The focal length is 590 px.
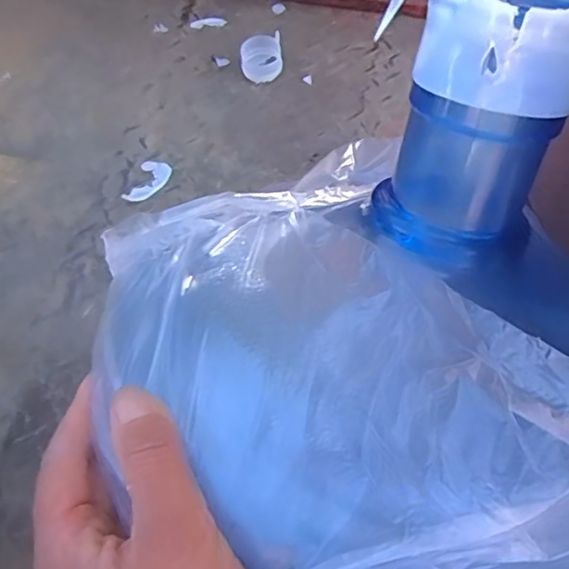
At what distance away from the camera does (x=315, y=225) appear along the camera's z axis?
0.237 m

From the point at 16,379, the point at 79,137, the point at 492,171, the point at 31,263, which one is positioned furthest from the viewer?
the point at 79,137

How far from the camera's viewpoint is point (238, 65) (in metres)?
0.845

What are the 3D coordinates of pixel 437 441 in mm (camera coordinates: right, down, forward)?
(40, 41, 154)

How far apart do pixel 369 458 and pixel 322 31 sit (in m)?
0.816

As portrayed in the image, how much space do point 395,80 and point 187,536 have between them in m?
0.760

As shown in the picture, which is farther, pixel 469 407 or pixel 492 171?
pixel 492 171

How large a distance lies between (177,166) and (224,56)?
0.211 metres

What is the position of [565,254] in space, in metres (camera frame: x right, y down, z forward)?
(0.121, -0.013, 0.251)

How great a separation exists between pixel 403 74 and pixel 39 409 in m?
0.632

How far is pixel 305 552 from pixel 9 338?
1.877ft

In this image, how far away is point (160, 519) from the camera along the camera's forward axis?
0.163 meters

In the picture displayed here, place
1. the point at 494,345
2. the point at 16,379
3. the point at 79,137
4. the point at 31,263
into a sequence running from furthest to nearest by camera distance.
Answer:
1. the point at 79,137
2. the point at 31,263
3. the point at 16,379
4. the point at 494,345

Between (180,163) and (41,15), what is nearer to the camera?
(180,163)

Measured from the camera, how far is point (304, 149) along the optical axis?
76.8 cm

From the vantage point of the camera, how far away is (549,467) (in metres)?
0.140

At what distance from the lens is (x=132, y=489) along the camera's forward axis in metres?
0.167

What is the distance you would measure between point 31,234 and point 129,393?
1.943 ft

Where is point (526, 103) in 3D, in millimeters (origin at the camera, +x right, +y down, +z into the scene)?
(76, -57, 184)

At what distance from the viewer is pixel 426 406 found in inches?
6.17

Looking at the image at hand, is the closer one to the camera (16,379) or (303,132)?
(16,379)

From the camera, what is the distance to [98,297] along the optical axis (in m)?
0.672

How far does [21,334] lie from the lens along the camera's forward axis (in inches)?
25.51
